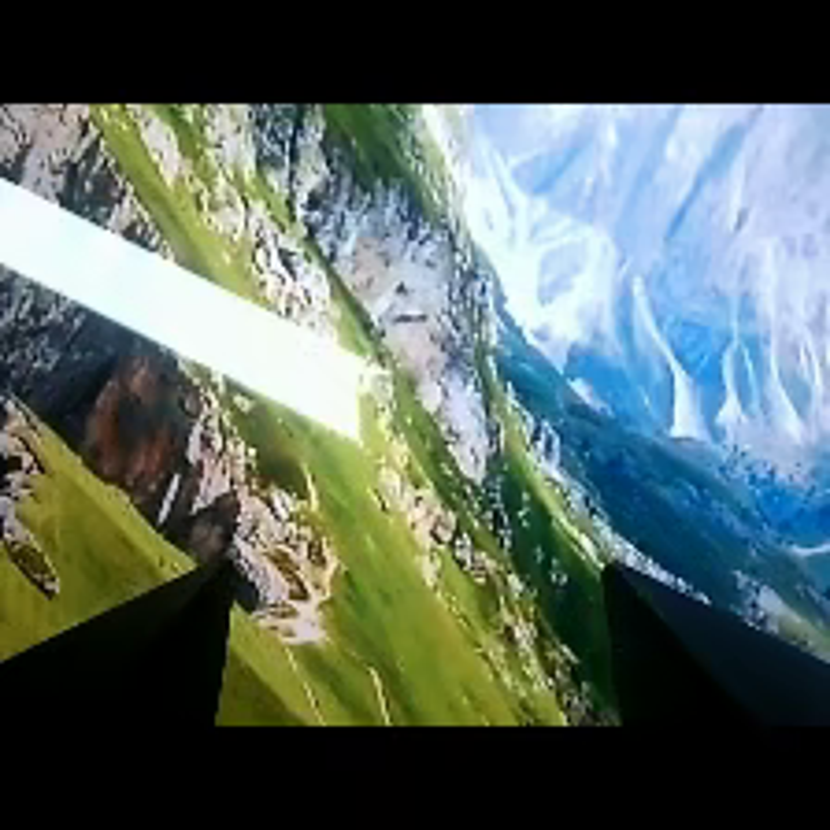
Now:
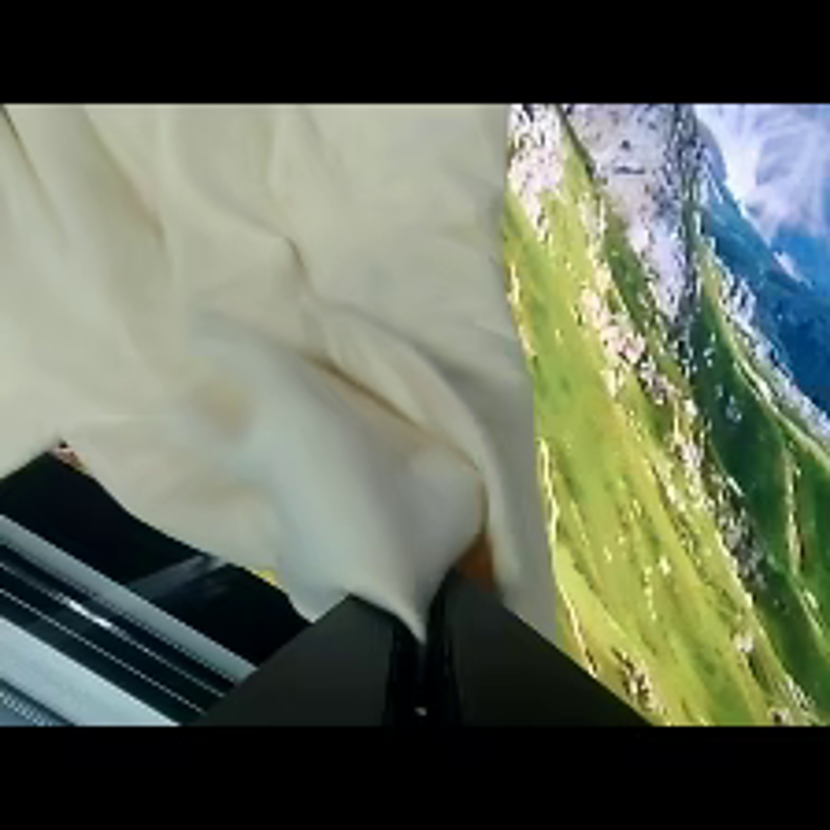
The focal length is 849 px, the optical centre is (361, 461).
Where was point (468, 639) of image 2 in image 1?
on the gripper
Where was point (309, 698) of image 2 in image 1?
on the gripper
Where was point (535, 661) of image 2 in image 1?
on the gripper
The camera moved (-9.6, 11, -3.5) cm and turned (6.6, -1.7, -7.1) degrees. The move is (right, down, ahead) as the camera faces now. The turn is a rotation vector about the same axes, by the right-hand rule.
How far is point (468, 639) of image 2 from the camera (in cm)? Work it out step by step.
In image 1: it moves with the camera, so can't triangulate
Depth by eye ≈ 13.0 cm
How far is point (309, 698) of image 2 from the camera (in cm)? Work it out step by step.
In image 1: it moves with the camera, so can't triangulate
Depth by eye ≈ 10.8 cm
